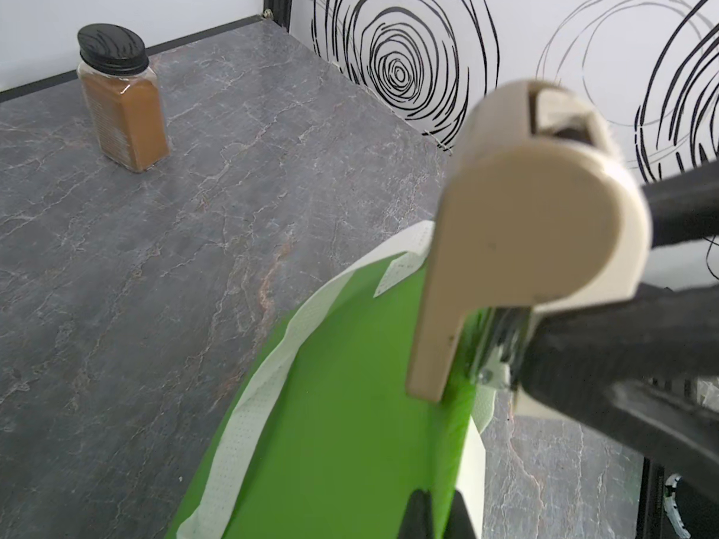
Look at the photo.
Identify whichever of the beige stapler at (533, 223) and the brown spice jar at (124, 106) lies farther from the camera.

the brown spice jar

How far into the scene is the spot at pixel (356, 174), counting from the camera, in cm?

50.1 centimeters

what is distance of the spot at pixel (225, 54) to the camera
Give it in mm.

559 millimeters

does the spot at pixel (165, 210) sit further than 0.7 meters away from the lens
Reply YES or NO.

NO

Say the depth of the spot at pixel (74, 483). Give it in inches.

11.2 inches

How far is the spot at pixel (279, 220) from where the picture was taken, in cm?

43.5 centimeters

